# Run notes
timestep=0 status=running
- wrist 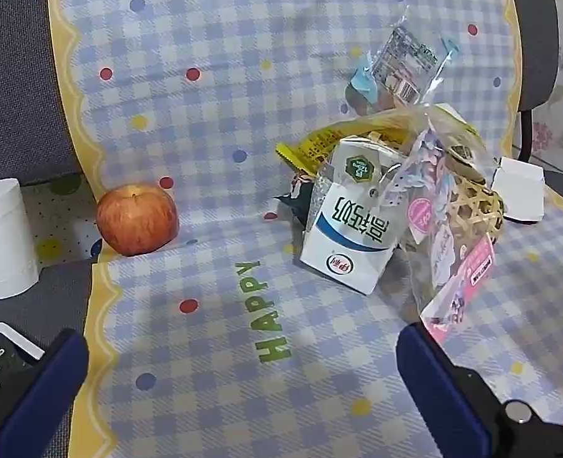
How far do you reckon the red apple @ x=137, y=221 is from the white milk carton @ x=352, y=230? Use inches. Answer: 7.8in
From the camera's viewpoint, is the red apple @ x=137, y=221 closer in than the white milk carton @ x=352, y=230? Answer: no
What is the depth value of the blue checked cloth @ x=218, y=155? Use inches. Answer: 15.5in
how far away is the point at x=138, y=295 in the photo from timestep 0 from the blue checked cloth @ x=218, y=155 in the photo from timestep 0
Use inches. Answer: 6.5in
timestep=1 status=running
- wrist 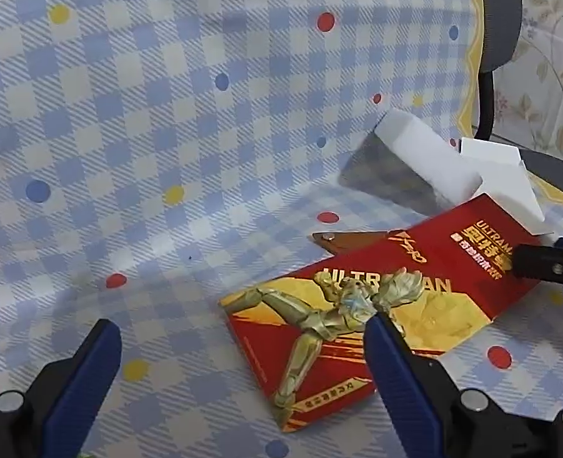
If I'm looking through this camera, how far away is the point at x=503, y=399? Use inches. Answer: 5.9in
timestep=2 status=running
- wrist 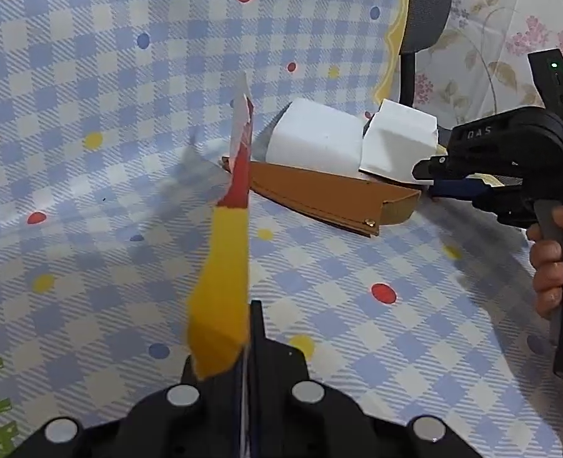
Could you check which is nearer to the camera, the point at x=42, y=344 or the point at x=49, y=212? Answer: the point at x=42, y=344
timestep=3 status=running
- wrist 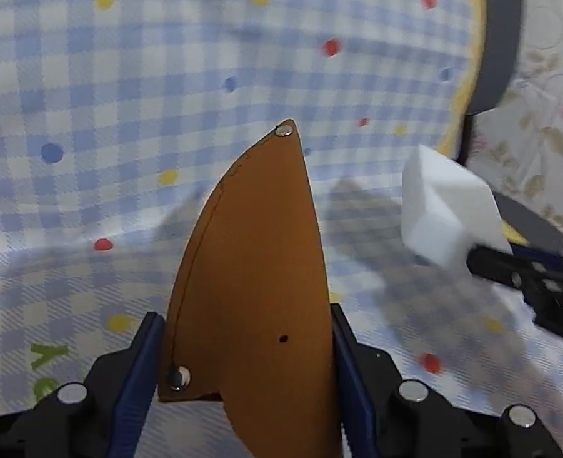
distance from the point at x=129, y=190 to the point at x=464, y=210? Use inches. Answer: 8.8in
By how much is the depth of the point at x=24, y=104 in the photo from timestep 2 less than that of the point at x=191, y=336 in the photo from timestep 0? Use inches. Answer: 3.5in
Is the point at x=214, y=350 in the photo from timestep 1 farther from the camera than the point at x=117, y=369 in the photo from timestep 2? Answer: yes
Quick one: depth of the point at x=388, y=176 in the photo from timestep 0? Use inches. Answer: 10.5in
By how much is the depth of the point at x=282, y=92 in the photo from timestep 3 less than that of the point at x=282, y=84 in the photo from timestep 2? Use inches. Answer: 2.1in
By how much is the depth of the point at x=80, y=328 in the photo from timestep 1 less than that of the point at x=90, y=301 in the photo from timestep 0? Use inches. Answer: 5.3in
